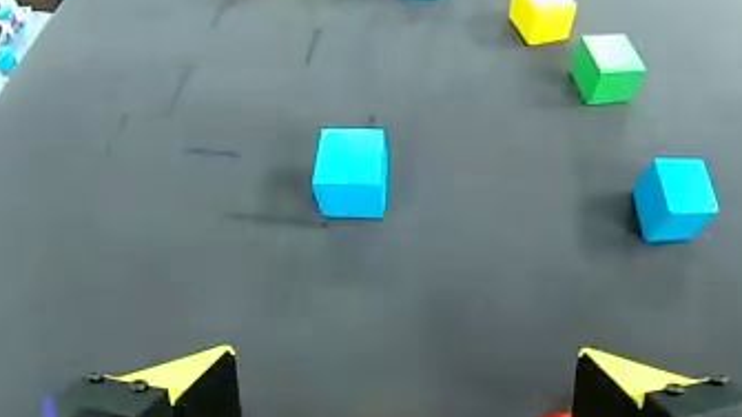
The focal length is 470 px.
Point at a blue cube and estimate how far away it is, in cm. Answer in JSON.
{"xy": [351, 158], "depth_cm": 20.3}
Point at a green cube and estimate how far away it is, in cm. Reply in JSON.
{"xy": [607, 69], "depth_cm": 22.9}
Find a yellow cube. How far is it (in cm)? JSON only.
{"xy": [543, 9], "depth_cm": 25.5}
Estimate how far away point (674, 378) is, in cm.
7.8
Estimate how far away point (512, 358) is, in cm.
18.4
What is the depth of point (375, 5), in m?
0.306
